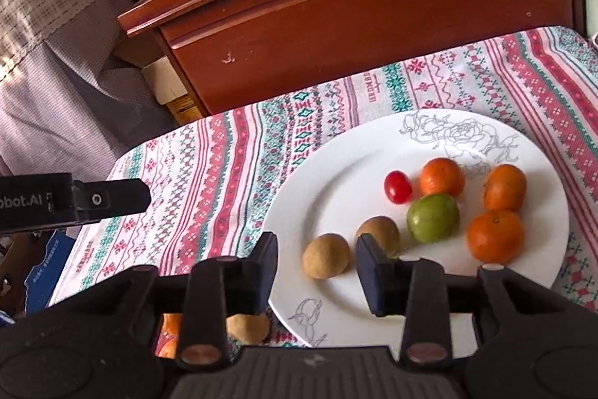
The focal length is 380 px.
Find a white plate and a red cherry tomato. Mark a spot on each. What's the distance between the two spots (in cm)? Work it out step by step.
White plate: at (349, 166), depth ~ 30.1 cm
Red cherry tomato: at (398, 187), depth ~ 25.1 cm
Difference in the image plane ~ 3.1 cm
Depth difference = 30.1 - 25.1 = 5.0 cm
Total distance = sqrt(difference in the image plane**2 + depth difference**2) = sqrt(3.1**2 + 5.0**2) = 5.9 cm
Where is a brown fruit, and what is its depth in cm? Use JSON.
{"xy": [247, 328], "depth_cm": 21.1}
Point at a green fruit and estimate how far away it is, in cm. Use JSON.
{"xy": [433, 218], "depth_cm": 21.3}
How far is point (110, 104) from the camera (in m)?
0.56
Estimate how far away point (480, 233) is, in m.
0.19
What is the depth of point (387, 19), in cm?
35.2
